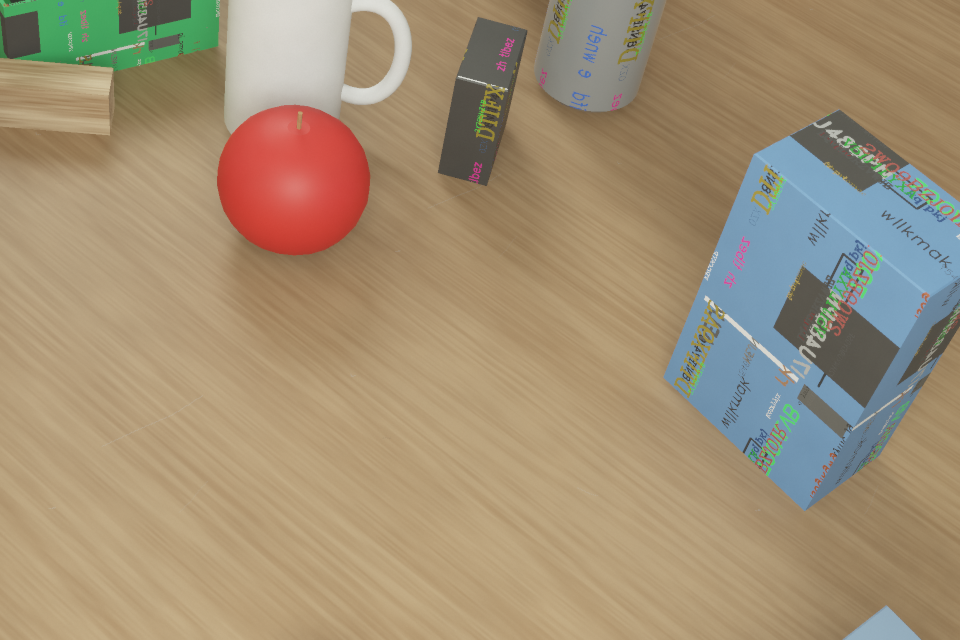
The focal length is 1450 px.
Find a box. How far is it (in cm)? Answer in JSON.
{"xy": [822, 306], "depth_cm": 67.4}
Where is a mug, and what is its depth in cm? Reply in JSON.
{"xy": [301, 55], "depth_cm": 80.1}
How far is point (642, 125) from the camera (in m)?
0.929
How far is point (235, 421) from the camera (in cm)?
72.5
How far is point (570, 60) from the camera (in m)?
0.897
